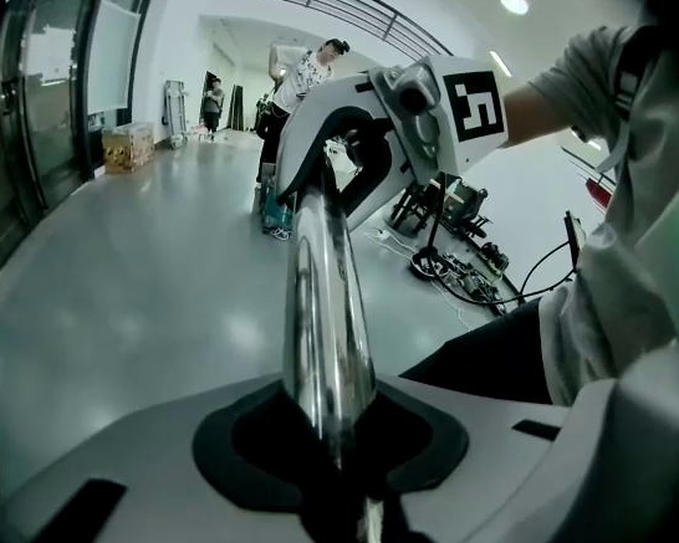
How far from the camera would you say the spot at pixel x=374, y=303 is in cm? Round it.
124
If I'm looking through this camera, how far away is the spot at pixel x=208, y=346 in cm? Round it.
64
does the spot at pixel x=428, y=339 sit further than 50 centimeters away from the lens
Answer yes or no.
yes
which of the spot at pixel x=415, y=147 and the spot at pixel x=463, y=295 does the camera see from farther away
spot at pixel x=463, y=295
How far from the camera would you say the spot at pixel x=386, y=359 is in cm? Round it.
95
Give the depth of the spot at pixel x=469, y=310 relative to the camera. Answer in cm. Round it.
172
